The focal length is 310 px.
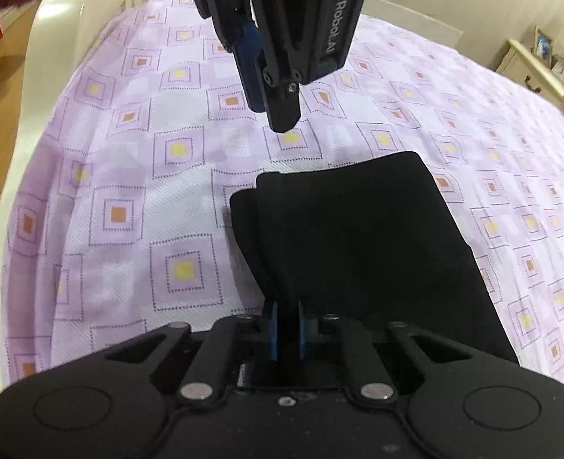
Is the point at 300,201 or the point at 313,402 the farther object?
the point at 300,201

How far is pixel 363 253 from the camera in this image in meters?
0.15

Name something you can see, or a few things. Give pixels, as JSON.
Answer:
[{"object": "bedsheet", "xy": [124, 189]}]

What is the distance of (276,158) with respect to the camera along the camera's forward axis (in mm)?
194

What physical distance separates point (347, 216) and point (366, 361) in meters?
0.11

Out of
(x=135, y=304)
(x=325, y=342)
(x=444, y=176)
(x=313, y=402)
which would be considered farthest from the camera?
(x=444, y=176)

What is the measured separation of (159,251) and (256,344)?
0.09 metres

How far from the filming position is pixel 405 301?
0.14 m

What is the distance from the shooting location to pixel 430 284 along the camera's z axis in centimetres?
14.6

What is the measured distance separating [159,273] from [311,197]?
0.303ft

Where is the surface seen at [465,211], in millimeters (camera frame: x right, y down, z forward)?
(147, -15, 212)

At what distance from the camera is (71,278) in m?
0.13

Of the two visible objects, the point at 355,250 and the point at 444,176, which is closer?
the point at 355,250

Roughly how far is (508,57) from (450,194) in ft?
4.82

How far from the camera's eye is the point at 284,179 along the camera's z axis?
0.570 ft

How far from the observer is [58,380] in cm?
5.0

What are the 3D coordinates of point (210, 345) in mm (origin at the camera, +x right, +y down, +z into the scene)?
(-19, 31, 77)

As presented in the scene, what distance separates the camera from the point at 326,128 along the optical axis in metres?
0.22
